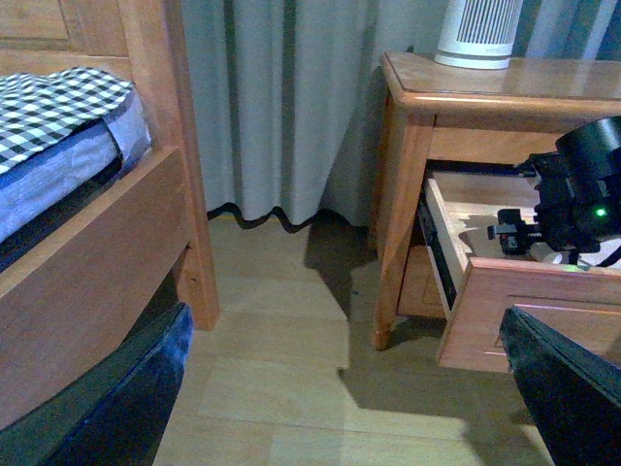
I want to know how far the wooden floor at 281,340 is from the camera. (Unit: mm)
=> about 776mm
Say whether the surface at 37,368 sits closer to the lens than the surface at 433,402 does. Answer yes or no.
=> yes
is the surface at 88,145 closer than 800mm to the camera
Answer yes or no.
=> yes
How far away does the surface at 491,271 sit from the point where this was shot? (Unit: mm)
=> about 305mm
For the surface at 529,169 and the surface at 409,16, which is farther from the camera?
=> the surface at 409,16
